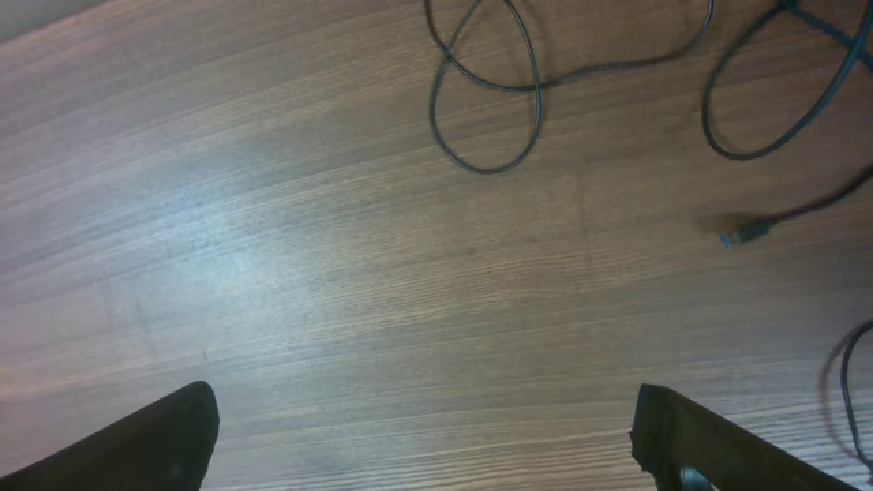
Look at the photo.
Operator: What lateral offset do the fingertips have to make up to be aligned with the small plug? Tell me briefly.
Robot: Probably 25.5 centimetres right.
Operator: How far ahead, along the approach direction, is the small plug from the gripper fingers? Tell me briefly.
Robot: 25.4 centimetres ahead.
